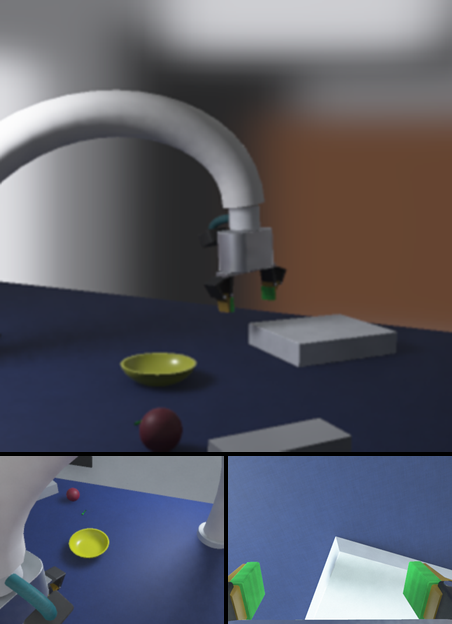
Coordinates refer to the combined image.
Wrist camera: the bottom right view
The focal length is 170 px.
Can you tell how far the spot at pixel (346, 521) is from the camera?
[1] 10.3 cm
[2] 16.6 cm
2
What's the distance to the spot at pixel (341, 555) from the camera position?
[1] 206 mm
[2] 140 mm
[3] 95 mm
2
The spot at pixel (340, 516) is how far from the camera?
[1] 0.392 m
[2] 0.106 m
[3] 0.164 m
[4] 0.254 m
3
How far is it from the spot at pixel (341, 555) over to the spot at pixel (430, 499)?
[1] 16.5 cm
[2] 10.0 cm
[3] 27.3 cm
2
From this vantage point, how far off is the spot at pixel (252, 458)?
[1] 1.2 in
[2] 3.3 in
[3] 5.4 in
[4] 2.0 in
3
